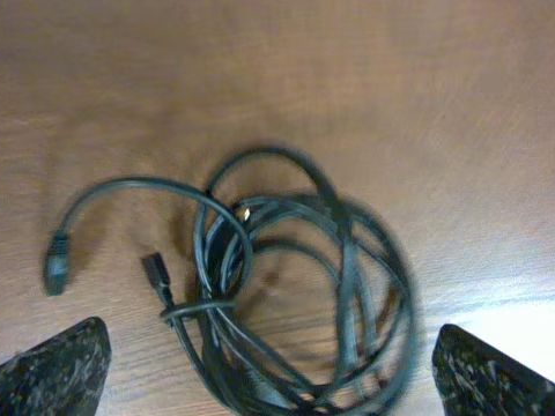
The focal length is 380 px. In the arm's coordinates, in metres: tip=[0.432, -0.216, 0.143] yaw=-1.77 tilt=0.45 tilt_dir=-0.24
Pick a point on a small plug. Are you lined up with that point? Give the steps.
Small plug: pixel (56, 258)
Spot straight below the gripper: (272, 258)
Offset right in the picture ≈ -0.124 m
Offset up in the picture ≈ 0.004 m
Picture right, in the arm's axes = (cos(yaw), sin(yaw)) = (cos(-1.77), sin(-1.77)) = (-0.198, -0.980)
Picture up, in the arm's axes = (-sin(yaw), cos(yaw)) = (0.980, -0.198)
Move = offset right × picture right + offset up × picture up = -0.124 × (-0.198, -0.980) + 0.004 × (0.980, -0.198) = (0.028, 0.121) m
New position = tip + move = (0.432, -0.216) + (0.028, 0.121) = (0.460, -0.095) m
Length of the move = √(0.028² + 0.121²) = 0.124 m
Lined up (within 0.02 m)? 0.124 ≥ 0.02, so no
